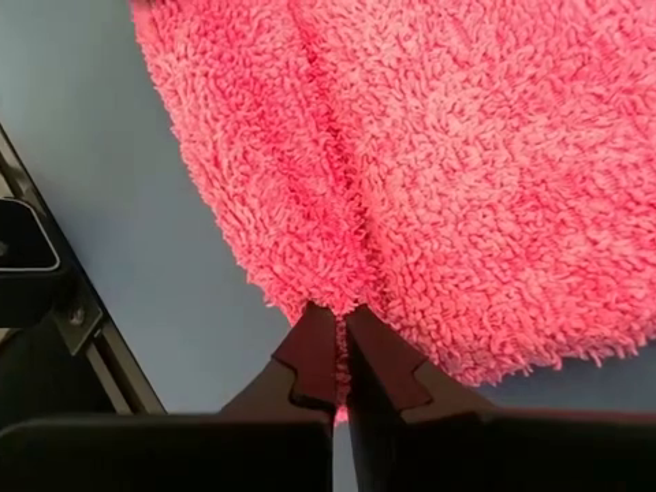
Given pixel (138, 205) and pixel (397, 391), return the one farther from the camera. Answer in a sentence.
Pixel (138, 205) is further.
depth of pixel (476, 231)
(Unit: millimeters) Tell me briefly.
Estimated at 99 millimeters.
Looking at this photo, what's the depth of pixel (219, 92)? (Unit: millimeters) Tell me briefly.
Depth: 114 millimeters.
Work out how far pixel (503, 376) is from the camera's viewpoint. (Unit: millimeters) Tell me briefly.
About 103 millimeters.
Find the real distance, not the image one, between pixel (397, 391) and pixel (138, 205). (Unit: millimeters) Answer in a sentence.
My estimate is 119 millimeters.
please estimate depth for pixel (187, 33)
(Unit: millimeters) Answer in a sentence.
That's 119 millimeters.
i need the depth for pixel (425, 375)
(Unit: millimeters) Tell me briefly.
Estimated at 70 millimeters.
